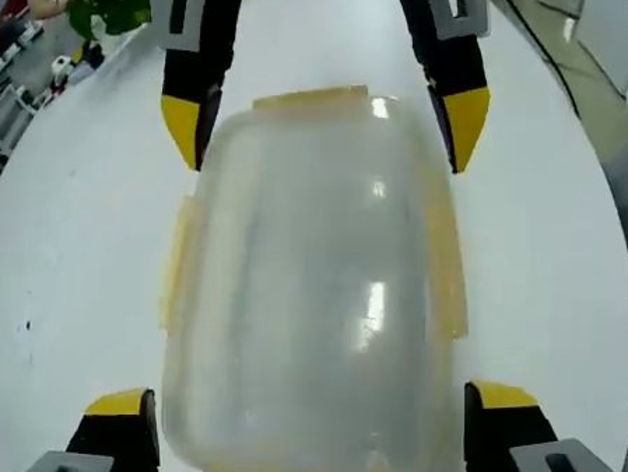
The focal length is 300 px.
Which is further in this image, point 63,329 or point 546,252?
point 63,329

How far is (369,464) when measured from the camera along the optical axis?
0.403 ft

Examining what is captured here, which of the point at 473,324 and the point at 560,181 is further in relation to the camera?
the point at 560,181

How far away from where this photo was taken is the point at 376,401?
0.137 m

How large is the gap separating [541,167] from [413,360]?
17.9 centimetres

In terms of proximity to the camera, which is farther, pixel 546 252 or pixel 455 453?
pixel 546 252

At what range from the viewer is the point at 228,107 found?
26.6cm

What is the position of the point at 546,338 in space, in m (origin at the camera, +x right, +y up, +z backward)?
(0.143, -0.060, -0.132)

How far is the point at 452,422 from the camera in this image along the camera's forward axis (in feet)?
0.416

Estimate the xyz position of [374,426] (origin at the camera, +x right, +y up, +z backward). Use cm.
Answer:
(3.3, -10.0, -13.2)

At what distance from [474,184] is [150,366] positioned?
26.1 cm

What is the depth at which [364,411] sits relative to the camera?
13.5 centimetres

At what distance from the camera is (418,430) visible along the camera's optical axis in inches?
5.07

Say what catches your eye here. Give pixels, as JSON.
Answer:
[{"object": "clear container", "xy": [312, 300]}]

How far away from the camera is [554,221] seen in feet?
0.524

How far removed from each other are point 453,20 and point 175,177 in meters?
0.239

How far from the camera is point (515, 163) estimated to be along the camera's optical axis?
0.184 m

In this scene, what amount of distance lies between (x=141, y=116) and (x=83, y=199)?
4.87 inches
